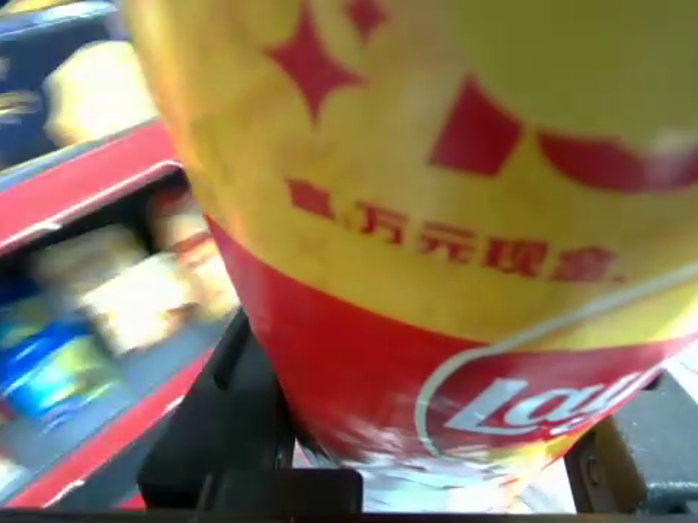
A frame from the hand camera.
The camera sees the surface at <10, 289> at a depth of 0.694 m.
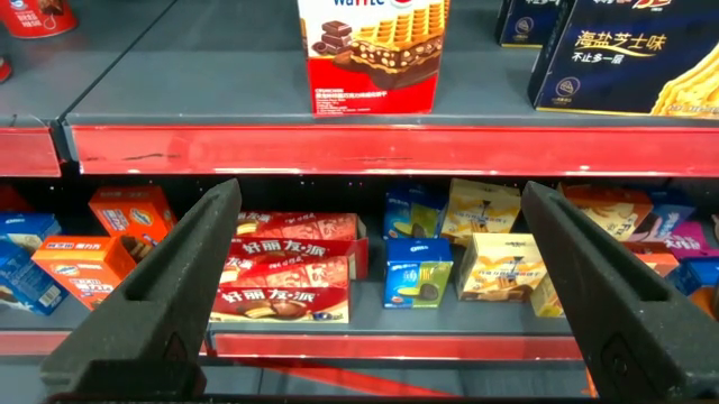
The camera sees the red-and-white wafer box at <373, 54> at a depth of 0.229 m.
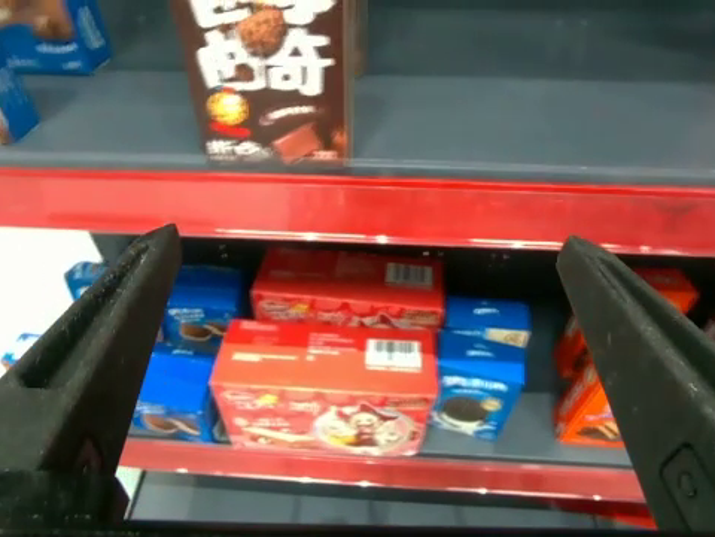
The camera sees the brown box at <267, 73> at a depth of 0.261 m.
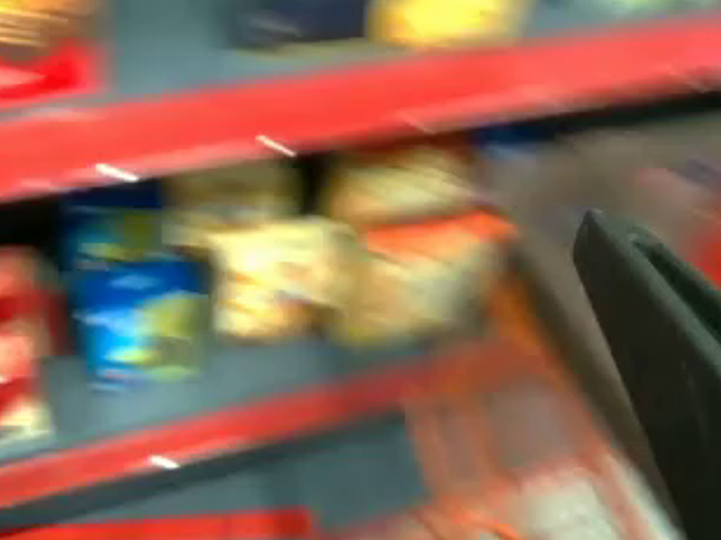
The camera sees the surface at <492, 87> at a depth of 0.466 m.
